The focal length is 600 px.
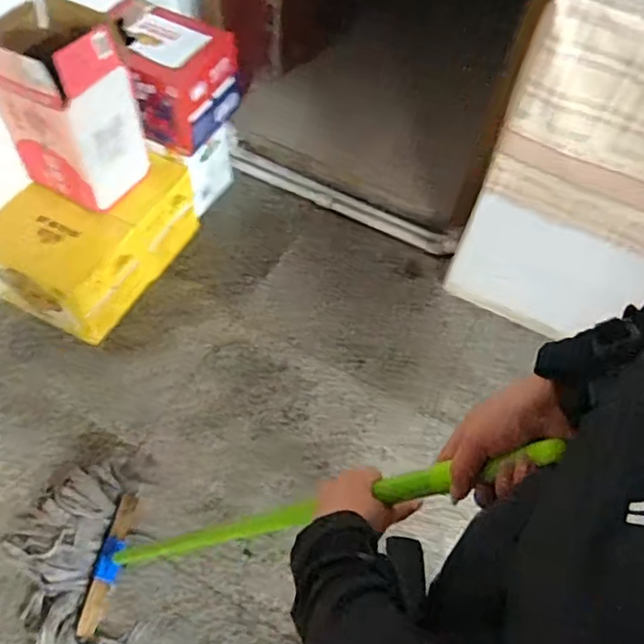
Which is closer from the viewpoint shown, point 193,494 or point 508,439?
point 508,439

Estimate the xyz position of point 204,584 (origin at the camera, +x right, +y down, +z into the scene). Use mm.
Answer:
(-254, 567, 1318)

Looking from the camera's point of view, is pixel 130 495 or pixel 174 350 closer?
pixel 130 495

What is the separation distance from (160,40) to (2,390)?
96.6 cm

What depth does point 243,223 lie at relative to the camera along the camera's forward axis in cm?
189.1

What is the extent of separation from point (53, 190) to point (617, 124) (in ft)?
4.331

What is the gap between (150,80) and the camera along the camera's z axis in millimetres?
1444

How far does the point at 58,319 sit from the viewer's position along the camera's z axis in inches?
62.25

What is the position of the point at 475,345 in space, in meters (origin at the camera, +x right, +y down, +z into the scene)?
(0.434, 0.066, 1.703)

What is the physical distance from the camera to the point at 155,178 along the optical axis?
5.246 ft

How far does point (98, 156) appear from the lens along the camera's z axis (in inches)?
56.87

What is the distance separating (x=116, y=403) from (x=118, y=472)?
7.65 inches

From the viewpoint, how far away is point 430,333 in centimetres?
173.8

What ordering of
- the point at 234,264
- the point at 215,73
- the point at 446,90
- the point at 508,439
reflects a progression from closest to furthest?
the point at 508,439 → the point at 215,73 → the point at 234,264 → the point at 446,90

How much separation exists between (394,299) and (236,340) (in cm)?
49.1

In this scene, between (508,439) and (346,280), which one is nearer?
(508,439)

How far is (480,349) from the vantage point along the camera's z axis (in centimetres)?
169.5

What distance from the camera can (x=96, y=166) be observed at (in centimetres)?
144.5

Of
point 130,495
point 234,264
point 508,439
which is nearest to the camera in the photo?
point 508,439

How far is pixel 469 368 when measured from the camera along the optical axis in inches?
65.35

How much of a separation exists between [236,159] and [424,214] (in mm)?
672

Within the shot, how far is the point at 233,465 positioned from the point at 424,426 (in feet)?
1.609

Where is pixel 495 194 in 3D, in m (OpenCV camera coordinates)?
(0.418, -0.308, 1.440)
